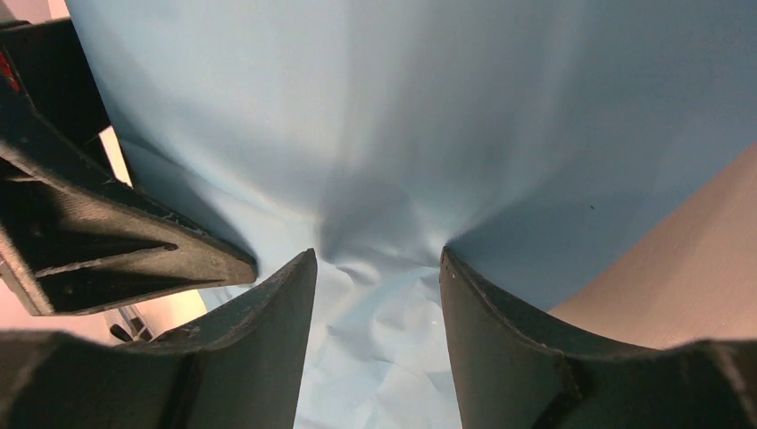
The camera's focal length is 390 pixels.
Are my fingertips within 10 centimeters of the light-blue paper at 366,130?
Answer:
yes
